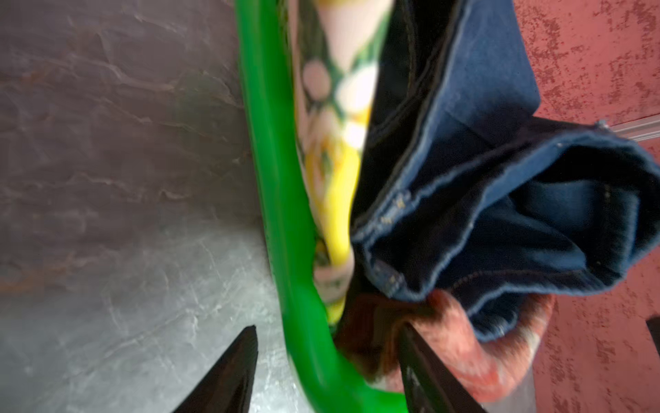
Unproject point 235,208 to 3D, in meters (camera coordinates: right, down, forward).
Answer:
(-0.063, 0.003, 0.159)

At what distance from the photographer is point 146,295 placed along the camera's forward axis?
4.93 inches

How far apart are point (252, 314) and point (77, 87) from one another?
6.01 inches

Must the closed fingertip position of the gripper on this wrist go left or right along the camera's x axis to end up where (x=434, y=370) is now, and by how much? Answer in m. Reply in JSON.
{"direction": "right", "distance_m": 0.032}

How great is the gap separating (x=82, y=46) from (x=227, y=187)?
9.7 cm

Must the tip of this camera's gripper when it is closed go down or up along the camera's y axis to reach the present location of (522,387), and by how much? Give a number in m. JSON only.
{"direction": "down", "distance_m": 0.284}

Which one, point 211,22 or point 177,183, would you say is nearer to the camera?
point 177,183

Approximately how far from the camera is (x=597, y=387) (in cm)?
47.1

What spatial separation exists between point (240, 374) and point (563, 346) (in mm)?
747

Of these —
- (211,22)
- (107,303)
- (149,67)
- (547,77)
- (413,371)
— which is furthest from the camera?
(547,77)

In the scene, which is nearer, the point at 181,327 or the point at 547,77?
the point at 181,327

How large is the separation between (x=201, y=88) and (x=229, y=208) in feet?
0.252

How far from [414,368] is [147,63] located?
19.7 cm

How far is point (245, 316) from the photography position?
15.5 centimetres

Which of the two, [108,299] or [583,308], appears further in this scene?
[583,308]

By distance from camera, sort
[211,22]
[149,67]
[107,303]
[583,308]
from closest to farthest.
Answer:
[107,303]
[149,67]
[211,22]
[583,308]

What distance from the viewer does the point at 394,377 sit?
0.094m

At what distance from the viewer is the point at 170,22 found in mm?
148

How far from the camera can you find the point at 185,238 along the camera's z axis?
13.9 cm

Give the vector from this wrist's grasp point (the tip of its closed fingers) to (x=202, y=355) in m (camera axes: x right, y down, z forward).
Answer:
(-0.073, 0.032, 0.043)

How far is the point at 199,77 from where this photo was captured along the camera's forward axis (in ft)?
0.508

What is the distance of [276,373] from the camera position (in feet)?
0.534

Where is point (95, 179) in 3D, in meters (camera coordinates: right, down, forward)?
(-0.119, -0.012, 0.118)

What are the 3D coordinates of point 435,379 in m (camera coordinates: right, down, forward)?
(0.030, 0.046, 0.065)

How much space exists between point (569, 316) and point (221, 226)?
0.741 metres

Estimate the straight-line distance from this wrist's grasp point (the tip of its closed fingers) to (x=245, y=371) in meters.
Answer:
0.031

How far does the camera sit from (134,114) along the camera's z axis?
0.131 m
